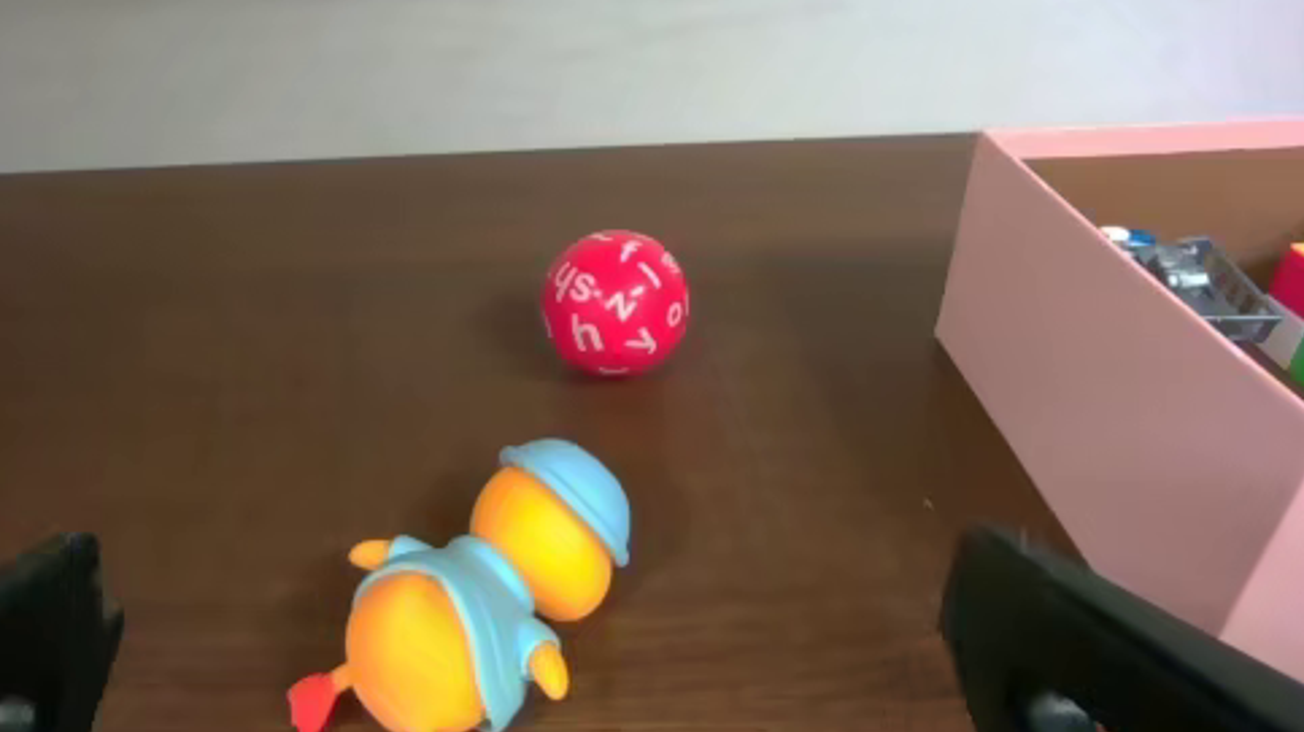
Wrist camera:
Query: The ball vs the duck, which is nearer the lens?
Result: The duck
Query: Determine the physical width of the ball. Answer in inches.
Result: 2.5in
